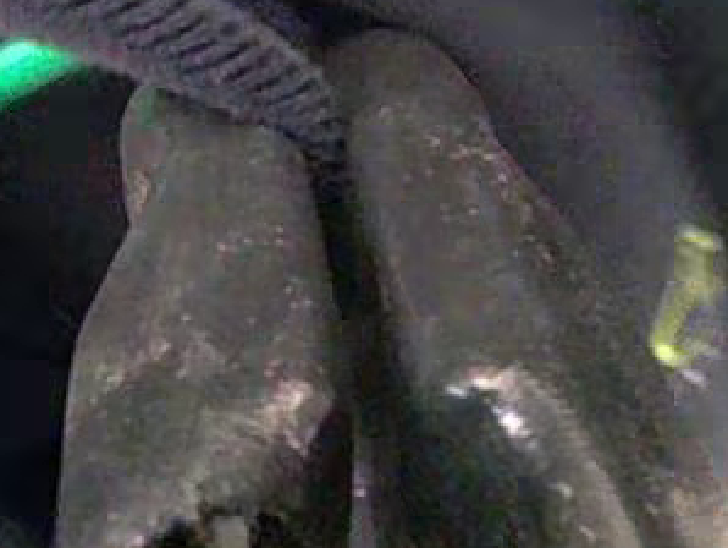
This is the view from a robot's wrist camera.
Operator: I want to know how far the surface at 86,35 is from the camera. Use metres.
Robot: 0.063 metres.
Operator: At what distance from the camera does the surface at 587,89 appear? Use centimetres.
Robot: 9.9 centimetres.
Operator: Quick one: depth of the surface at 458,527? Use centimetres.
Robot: 6.2 centimetres.
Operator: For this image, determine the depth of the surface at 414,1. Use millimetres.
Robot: 86 millimetres.
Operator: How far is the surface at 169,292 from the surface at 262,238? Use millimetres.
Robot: 7 millimetres.
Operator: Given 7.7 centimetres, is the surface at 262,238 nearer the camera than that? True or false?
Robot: True.
